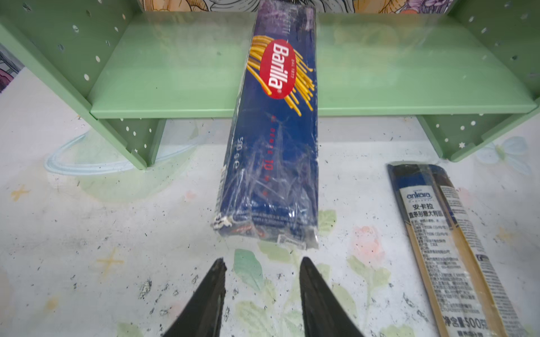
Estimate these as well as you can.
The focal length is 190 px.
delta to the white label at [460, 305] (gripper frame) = Right 20.8cm, down 12.9cm, forward 5.2cm.
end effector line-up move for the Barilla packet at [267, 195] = Right 0.2cm, up 1.8cm.
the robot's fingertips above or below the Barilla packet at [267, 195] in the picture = Below.
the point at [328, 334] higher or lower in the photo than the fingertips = Lower.
